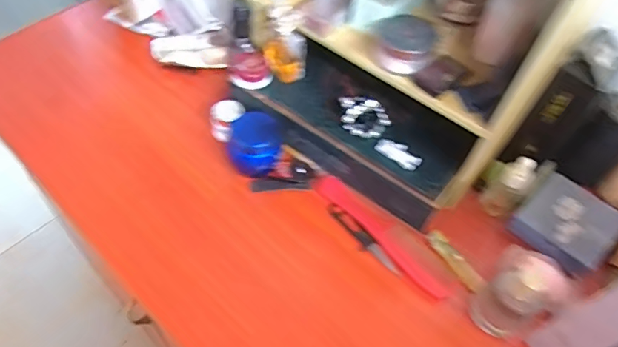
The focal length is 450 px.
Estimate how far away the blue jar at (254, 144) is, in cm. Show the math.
Opposite edges: (254, 111), (254, 177)
Real span ≈ 8.4 cm
Span in the image = 177 − 111 = 66 px
Depth = focal length × real span ÷ span in the image = 450 × 8.4 ÷ 66 = 57.3 cm
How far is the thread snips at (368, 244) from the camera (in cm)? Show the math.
Opposite edges: (330, 204), (397, 274)
Real span ≈ 11.7 cm
Span in the image = √((397 − 330)² + (274 − 204)²) = 97 px
Depth = focal length × real span ÷ span in the image = 450 × 11.7 ÷ 97 = 54.3 cm
